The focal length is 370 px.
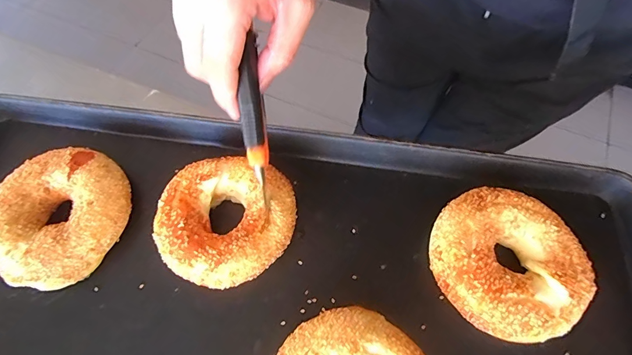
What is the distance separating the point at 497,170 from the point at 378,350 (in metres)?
0.196

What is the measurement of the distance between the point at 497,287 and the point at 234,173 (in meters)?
0.208

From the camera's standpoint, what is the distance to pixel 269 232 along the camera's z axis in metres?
0.277

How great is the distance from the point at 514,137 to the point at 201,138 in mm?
482

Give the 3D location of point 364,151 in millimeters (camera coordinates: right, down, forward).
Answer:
(42, -23, 324)

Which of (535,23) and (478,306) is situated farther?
(535,23)

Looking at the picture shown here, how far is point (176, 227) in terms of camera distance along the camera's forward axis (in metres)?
0.272

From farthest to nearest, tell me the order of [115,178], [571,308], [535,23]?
[535,23], [115,178], [571,308]

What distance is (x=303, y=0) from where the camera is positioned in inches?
9.63

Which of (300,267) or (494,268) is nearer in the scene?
(494,268)

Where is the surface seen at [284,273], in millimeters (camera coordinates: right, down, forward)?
(-25, 76, 295)

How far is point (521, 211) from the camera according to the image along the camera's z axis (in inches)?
11.25

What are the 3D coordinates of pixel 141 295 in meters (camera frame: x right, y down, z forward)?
(-0.136, 0.092, 0.285)

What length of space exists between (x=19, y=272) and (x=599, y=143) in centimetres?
160.8

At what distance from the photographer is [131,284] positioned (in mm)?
287

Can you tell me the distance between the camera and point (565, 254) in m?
0.270

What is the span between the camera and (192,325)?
0.279 metres

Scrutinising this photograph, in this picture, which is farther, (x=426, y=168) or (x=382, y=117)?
(x=382, y=117)

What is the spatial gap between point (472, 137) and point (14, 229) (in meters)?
0.602

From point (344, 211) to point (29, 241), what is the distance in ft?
0.807

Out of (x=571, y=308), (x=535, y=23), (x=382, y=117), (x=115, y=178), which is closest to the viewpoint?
(x=571, y=308)

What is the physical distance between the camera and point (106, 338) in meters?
0.276

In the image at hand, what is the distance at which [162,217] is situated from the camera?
0.278 m
